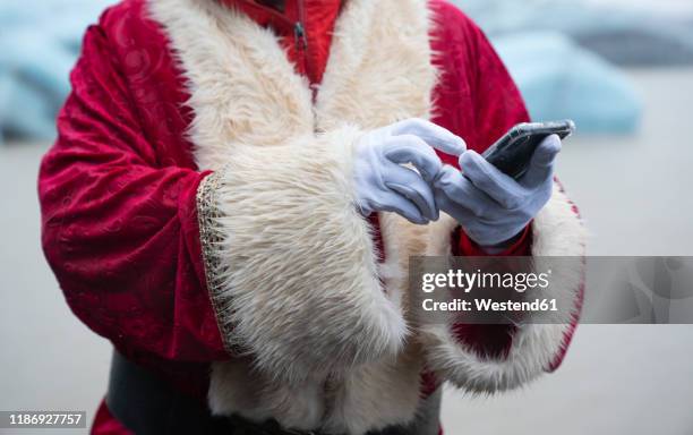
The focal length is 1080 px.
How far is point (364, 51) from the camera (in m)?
1.334
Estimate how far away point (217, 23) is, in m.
1.322
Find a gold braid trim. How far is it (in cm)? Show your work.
Position in the image: (214, 252)
Edge pixels: (205, 177), (228, 351)
Apparent size = sqrt((228 - 205)^2 + (351 - 177)^2) = 176 px
Actual size: about 18.8 cm
Distance = focal length * actual size / apparent size = 1080 * 18.8 / 176 = 115.4 cm
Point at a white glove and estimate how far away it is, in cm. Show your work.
Position in the image: (398, 177)
Edge pixels: (364, 214), (438, 126)
Apparent size = sqrt((438 - 364)^2 + (214 - 126)^2) = 115 px
Actual size: about 12.1 cm
Distance = focal length * actual size / apparent size = 1080 * 12.1 / 115 = 113.6 cm
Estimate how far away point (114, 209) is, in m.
1.212
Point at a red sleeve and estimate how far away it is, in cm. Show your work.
Position in the image: (122, 221)
Edge pixels: (88, 31), (165, 357)
Apparent size = sqrt((165 - 88)^2 + (357 - 31)^2) = 335 px
Actual size: about 37.8 cm
Distance = focal length * actual size / apparent size = 1080 * 37.8 / 335 = 121.9 cm
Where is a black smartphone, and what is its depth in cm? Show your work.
Position in the image: (523, 145)
Edge pixels: (492, 163), (569, 119)
Apparent size = sqrt((569 - 492)^2 + (163 - 119)^2) = 89 px
Actual size: about 8.9 cm
Distance = focal length * actual size / apparent size = 1080 * 8.9 / 89 = 108.0 cm
